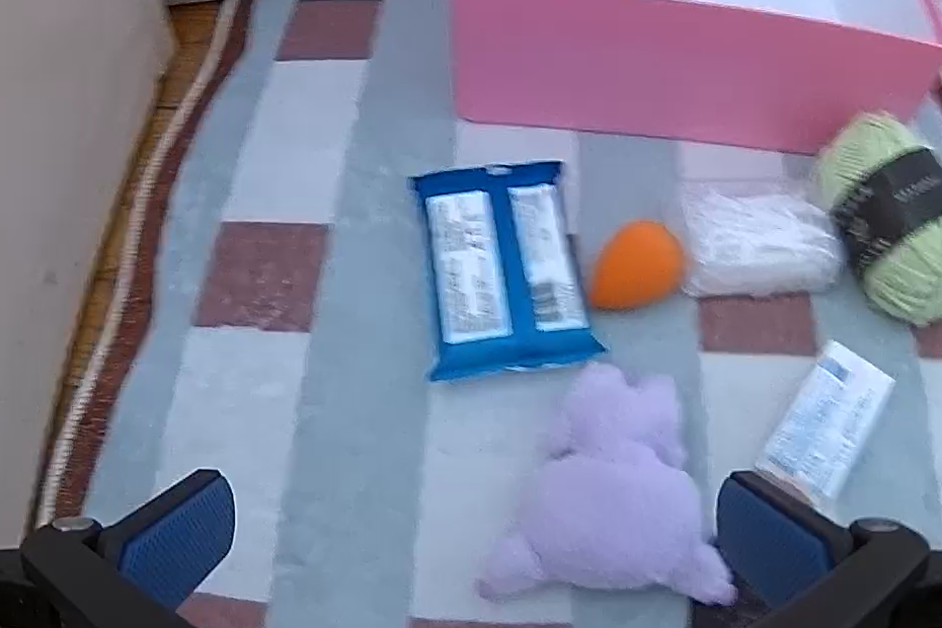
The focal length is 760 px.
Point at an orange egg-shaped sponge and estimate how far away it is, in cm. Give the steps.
Position in the image: (636, 264)
Endpoints: (595, 264), (686, 264)
Size in pixels = 686 − 595 = 91 px
Real size ≈ 4.6 cm
Depth = focal length × real size / size in pixels = 760 × 4.6 / 91 = 38.4 cm
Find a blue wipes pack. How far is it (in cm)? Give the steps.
Position in the image: (507, 270)
Endpoints: (428, 277), (576, 259)
Size in pixels = √((576 − 428)² + (277 − 259)²) = 149 px
Real size ≈ 7.5 cm
Depth = focal length × real size / size in pixels = 760 × 7.5 / 149 = 38.3 cm
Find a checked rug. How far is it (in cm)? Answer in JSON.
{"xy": [350, 284], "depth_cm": 38.5}
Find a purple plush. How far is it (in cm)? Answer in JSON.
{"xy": [609, 498], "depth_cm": 30.9}
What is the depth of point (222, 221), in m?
0.41
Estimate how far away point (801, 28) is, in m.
0.35
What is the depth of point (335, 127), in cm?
44.0
